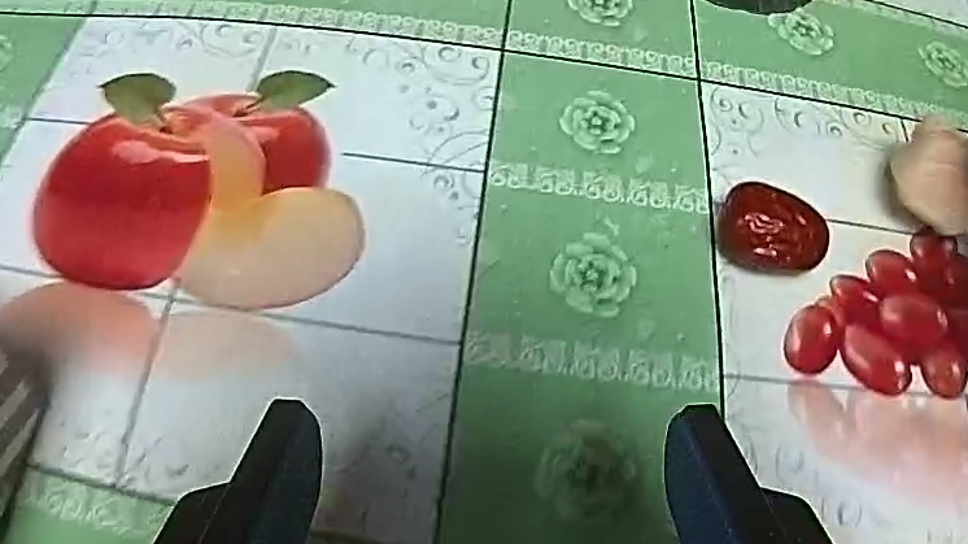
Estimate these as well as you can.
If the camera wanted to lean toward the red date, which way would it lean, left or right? right
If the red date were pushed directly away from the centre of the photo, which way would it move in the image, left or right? right
